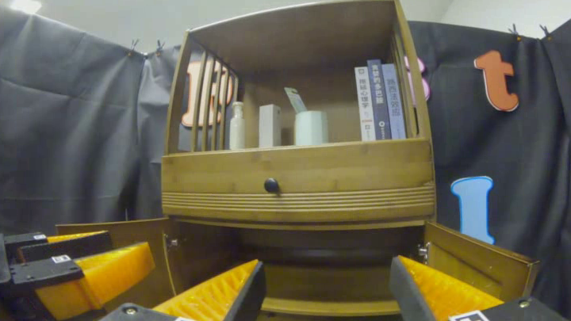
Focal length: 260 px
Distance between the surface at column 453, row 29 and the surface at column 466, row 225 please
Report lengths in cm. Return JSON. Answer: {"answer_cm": 49}
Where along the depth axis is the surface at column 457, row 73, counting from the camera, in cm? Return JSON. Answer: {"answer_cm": 40}
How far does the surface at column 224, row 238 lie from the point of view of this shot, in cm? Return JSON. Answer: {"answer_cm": 39}
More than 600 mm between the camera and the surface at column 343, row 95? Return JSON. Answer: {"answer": false}
